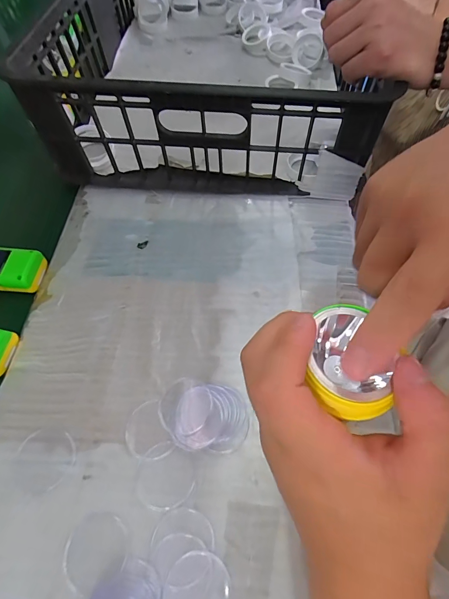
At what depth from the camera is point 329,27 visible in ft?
0.968

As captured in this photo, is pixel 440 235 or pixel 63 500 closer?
pixel 440 235

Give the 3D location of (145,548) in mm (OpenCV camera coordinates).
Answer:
(-53, 169, 259)

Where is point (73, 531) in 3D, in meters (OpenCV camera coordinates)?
(-0.105, 0.161, 0.266)

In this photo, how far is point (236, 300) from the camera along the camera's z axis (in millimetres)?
342

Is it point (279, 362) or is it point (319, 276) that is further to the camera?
point (319, 276)

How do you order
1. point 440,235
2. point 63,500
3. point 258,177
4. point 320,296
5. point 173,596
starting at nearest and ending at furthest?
point 440,235, point 173,596, point 63,500, point 320,296, point 258,177

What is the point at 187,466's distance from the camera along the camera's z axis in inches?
11.09

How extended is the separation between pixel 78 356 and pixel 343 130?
33.9 cm

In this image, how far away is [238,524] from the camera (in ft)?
0.874

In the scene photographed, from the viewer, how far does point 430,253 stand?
133 mm

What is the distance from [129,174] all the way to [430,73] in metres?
0.342

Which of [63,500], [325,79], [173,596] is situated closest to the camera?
[173,596]

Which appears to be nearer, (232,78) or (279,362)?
(279,362)

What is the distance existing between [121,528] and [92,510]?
0.025 meters

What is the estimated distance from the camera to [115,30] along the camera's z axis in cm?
52.1

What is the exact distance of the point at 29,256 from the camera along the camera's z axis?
1.157 ft

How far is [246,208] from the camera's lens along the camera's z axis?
0.395 meters

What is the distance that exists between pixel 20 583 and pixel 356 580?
8.95 inches

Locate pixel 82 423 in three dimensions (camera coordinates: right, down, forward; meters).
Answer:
(-0.114, 0.098, 0.297)

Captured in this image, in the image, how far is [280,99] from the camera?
0.288 m

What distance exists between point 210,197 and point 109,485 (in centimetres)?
30.3

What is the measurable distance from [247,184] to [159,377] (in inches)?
9.58
